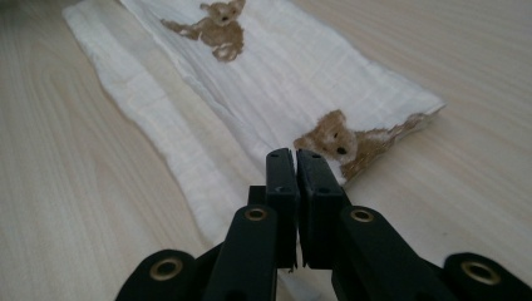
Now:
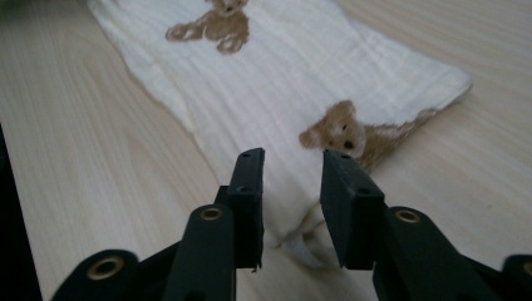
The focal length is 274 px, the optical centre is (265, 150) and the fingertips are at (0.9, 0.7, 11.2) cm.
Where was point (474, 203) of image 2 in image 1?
[432, 231]
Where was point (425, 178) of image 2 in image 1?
[390, 204]
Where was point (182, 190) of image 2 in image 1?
[149, 216]
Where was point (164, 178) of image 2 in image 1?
[132, 203]
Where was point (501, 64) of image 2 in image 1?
[462, 92]
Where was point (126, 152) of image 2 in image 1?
[92, 175]
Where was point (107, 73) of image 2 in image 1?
[77, 89]
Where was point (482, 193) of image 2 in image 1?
[439, 221]
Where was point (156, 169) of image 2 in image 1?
[123, 194]
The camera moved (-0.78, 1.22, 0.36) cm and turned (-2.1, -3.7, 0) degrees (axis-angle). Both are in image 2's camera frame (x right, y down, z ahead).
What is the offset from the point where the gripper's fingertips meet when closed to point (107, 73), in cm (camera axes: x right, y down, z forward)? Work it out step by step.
In image 1: (77, 89)
Lens distortion: small
With the camera's turn undone = (77, 89) rotated by (2.1, 3.7, 0) degrees = (100, 81)
Parallax in y = 81 - 73 = 8 px, too small to triangulate
Depth: about 20.6 cm
Right of the camera: about -12.0 cm
Down from the camera: about -5.9 cm
Offset = (right, down, depth) - fingertips = (-12.0, -5.9, 20.6) - (0.9, 0.7, 11.2) = (-12.9, -6.6, 9.4) cm
Between the fingers? no
